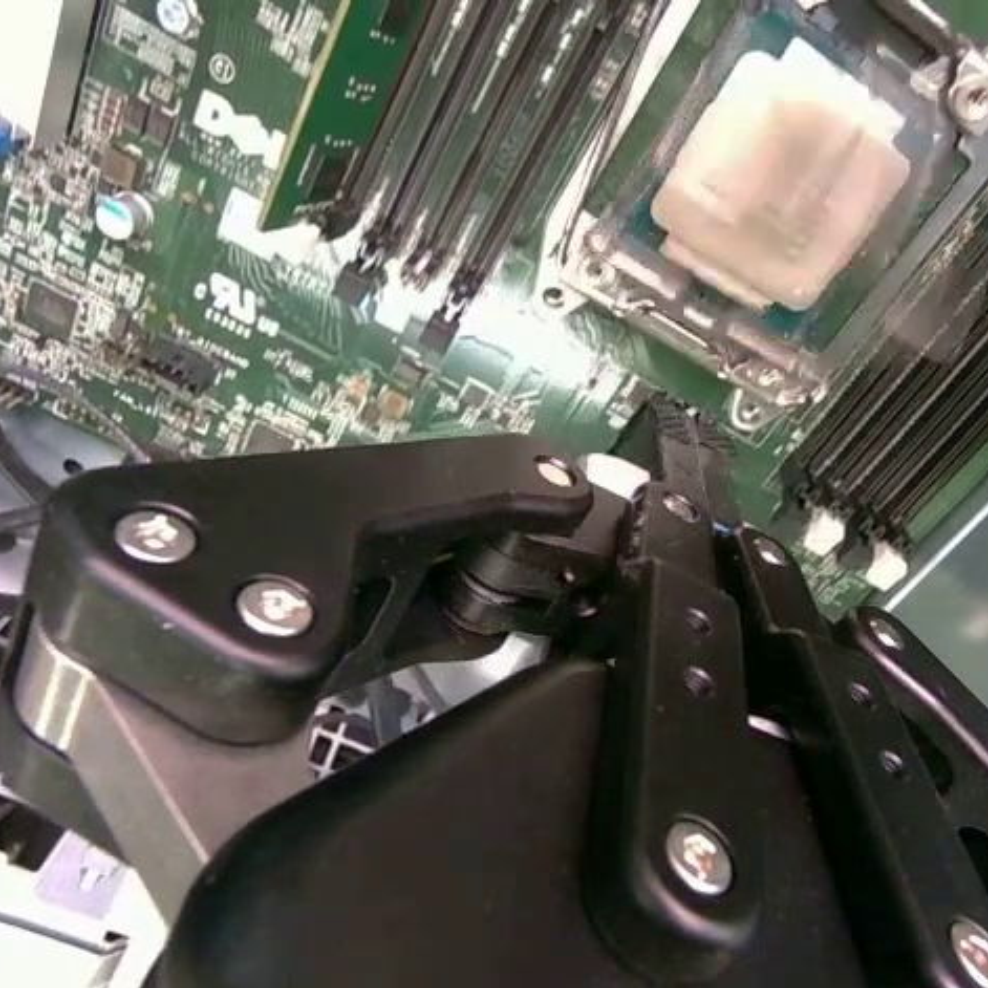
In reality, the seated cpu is 4cm wide.
